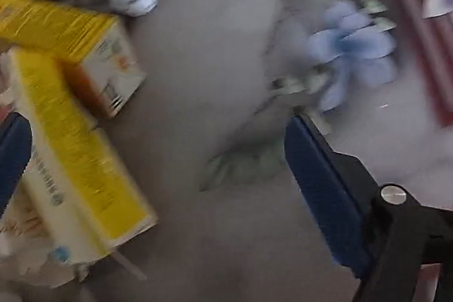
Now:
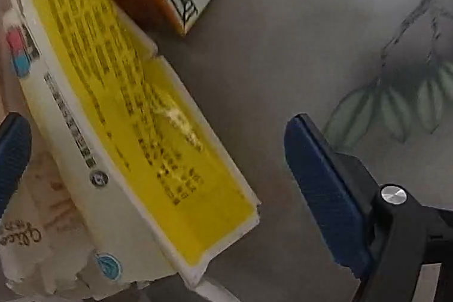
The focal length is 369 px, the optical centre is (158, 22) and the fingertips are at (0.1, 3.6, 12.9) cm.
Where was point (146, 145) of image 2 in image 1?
[86, 178]
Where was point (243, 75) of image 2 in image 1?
[149, 142]
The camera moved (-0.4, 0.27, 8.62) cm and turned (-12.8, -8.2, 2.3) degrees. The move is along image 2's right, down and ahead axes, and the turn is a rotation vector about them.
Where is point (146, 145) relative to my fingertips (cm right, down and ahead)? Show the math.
Match in image 1: (86, 178)
Lens distortion: too large to triangulate
Estimated depth ≈ 10.0 cm
Right of the camera ≈ -0.3 cm
Down from the camera ≈ 3.5 cm
Offset = (right, down, depth) - fingertips = (-0.3, 3.5, 10.0) - (0.1, 3.6, 12.9) = (-0.4, -0.1, -2.9) cm
Would closing now pinch that exact spot? maybe
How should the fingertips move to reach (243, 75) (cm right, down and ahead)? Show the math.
Match in image 1: (149, 142)
Lens distortion: small
Corrected for the turn = (149, 142) rotated by (12.8, 8.2, -2.3) degrees = (204, 55)
Parallax in x = 204 - 243 = -39 px
Pixels from centre = 204 - 158 = 46 px
Depth = (focal length × move right - pixels from centre × move ahead) / parallax = (369 × (-0.4) - 46 × 8.62) / (-39) = (-147.6 - 396.52) / (-39) = -544.12 / (-39) = 14.0 cm
Right of the camera = (x - centre x) × depth / focal length = (243 - 158) × 14.0 / 369 = 3.2 cm
Down from the camera = (y - centre y) × depth / focal length = (75 - 22) × 14.0 / 369 = 2.0 cm
Offset = (right, down, depth) - fingertips = (3.2, 2.0, 14.0) - (0.1, 3.6, 12.9) = (3.1, -1.6, 1.1) cm
Would closing now pinch that exact spot? maybe
